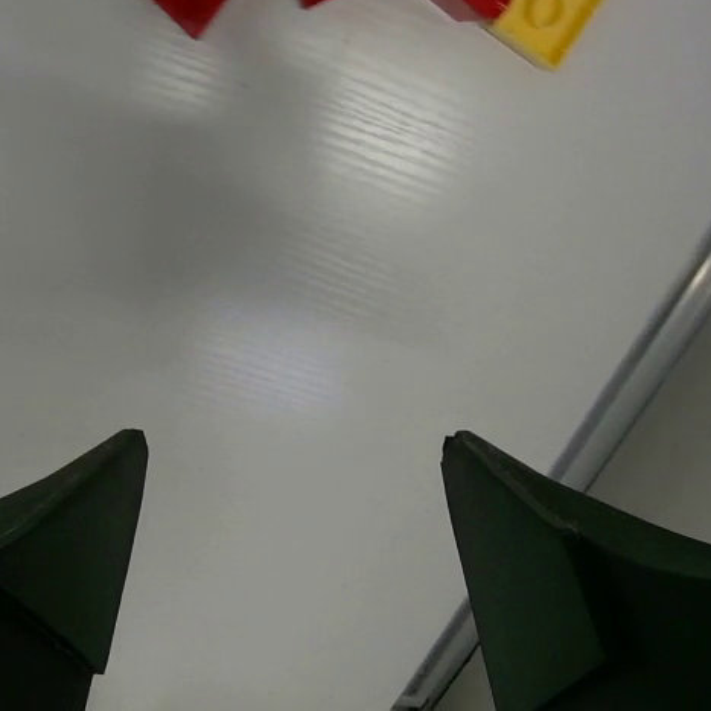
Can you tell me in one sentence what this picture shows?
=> Two dark gripper fingers reach over a pale surface with a metallic edge, while a yellow toy brick and some red pieces peek in at the top.
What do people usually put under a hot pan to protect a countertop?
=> A trivet
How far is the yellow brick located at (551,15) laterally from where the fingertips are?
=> 3.8 inches right
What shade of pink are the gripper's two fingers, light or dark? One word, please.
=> Black
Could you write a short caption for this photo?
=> An open gripper hovers above a nearly empty tabletop.
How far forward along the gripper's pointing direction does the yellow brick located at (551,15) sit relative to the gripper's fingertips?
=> About 6.2 inches
